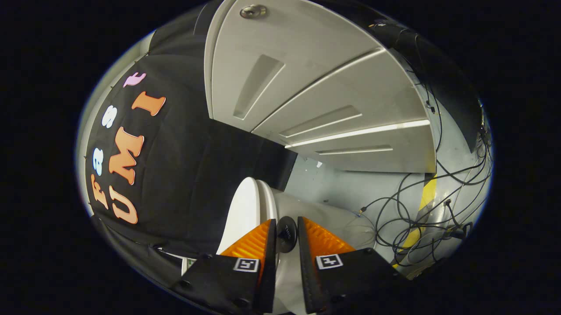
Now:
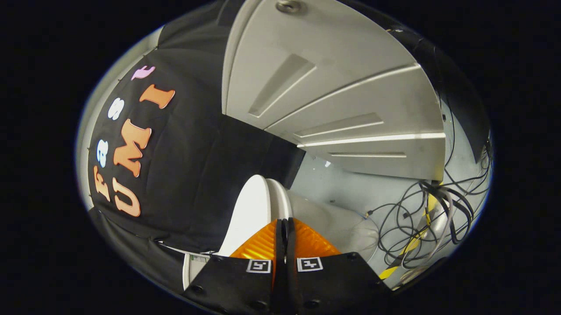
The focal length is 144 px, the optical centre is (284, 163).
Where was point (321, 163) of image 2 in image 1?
[312, 164]
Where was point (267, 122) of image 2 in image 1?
[252, 124]
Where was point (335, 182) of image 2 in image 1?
[327, 181]
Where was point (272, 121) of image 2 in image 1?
[256, 122]
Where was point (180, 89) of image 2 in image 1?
[170, 96]
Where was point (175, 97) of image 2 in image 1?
[166, 104]
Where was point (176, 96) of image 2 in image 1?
[167, 102]
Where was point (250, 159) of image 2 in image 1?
[242, 163]
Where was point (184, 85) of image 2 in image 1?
[174, 91]
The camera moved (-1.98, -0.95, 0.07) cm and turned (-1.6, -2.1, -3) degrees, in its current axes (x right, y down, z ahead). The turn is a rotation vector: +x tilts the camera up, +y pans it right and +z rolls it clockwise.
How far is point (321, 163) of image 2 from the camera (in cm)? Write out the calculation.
Match in image 1: (312, 164)
Lens distortion: small
Corrected for the turn = (312, 164) rotated by (1.6, 2.1, 3) degrees = (318, 162)
Parallax in x = 318 - 321 = -3 px, too small to triangulate
Depth ~ 76.0 cm
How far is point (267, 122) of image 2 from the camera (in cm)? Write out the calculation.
Match in image 1: (252, 124)
Lens distortion: too large to triangulate
Depth ~ 34.5 cm
